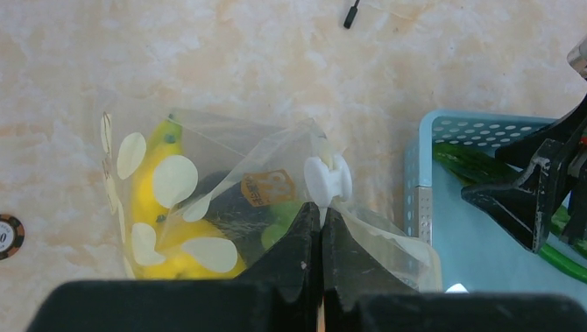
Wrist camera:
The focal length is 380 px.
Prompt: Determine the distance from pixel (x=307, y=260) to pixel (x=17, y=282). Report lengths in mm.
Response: 358

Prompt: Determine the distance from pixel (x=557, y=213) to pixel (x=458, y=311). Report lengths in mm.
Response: 333

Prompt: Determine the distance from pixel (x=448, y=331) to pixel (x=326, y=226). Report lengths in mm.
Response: 88

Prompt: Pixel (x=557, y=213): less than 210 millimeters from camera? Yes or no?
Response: no

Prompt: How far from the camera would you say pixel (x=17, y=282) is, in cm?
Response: 34.2

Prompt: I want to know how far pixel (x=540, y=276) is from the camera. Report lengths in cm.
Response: 36.0

